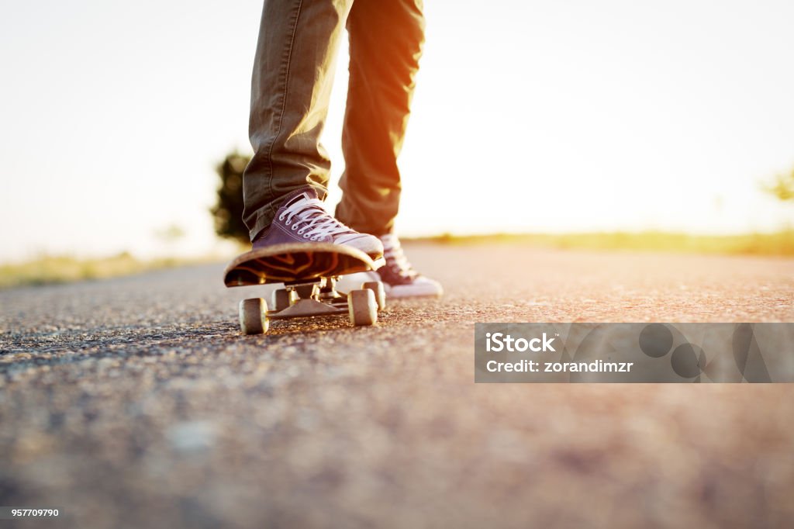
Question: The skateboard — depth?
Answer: Close to 119.1 centimetres.

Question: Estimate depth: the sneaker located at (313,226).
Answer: It's about 114.8 centimetres away.

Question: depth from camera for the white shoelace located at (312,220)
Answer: Roughly 115.5 centimetres from the viewpoint.

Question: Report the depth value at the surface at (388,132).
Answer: Depth: 148.3 centimetres.

